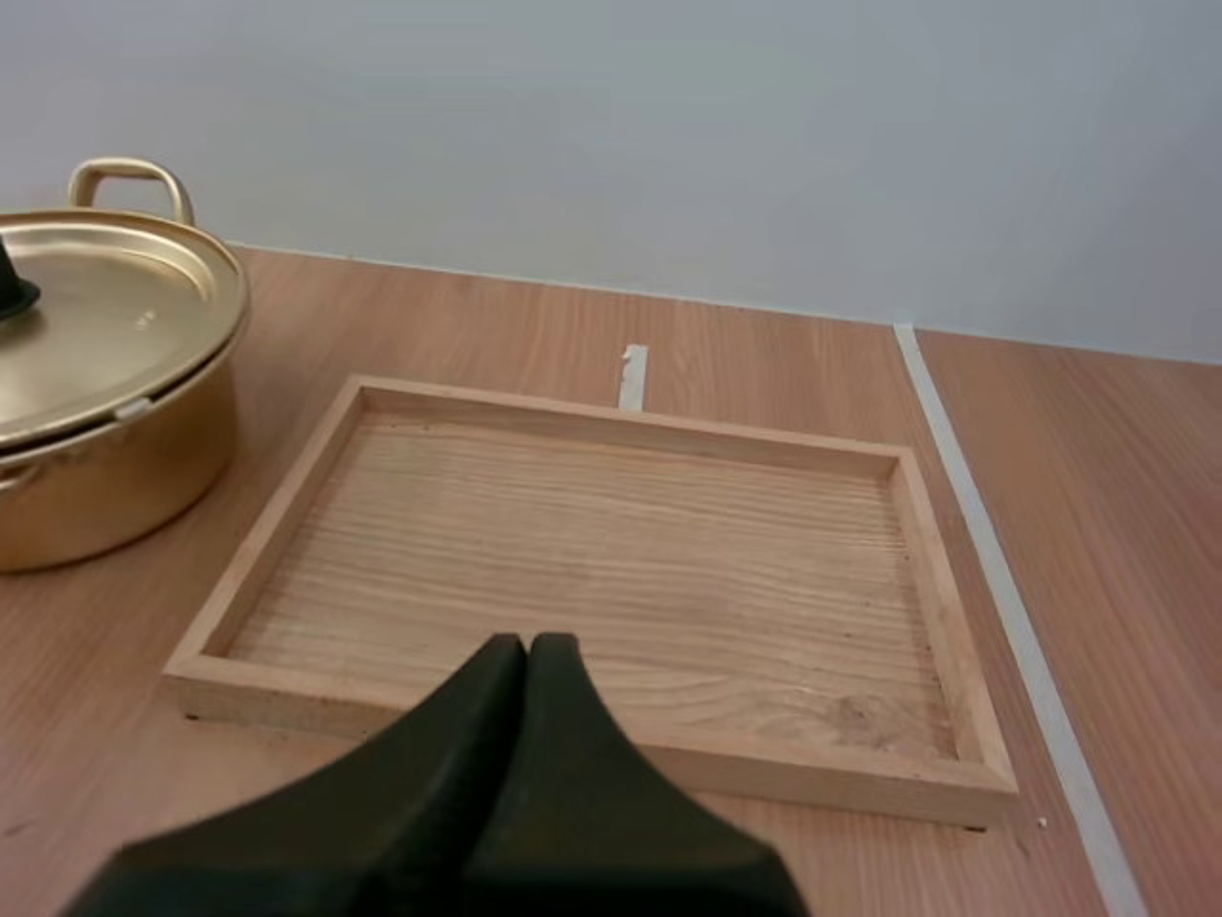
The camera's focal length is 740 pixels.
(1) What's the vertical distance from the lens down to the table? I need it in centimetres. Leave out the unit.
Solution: 23.1
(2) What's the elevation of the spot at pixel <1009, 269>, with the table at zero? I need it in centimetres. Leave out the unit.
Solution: 4.5
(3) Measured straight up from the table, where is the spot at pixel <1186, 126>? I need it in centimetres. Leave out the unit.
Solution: 13.2
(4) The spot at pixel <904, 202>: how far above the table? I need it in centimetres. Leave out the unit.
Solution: 7.7
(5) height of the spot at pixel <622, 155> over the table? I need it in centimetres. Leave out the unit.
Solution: 8.4
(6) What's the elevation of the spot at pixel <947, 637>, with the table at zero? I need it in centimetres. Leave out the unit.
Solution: 2.0
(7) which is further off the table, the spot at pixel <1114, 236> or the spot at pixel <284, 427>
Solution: spot at pixel <1114, 236>
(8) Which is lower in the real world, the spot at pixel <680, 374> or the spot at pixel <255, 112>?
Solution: spot at pixel <680, 374>
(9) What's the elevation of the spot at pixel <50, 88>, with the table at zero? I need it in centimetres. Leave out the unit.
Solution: 8.4
